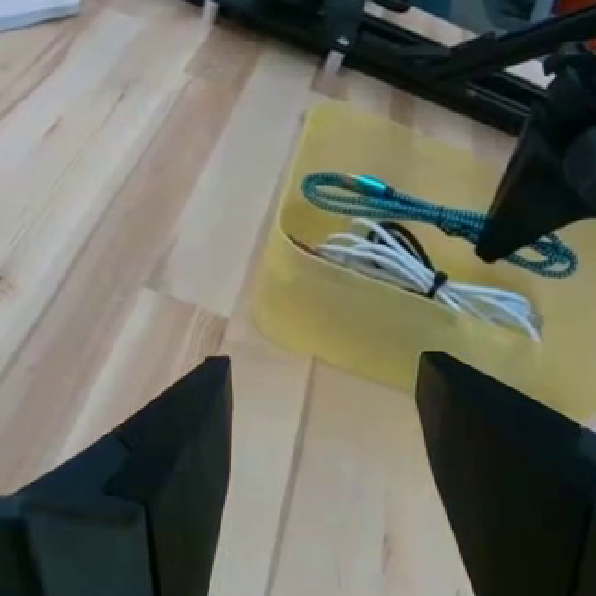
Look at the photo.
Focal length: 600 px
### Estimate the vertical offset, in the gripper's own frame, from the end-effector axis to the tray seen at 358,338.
down by 6.3 cm

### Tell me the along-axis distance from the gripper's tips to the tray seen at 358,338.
about 14.9 cm

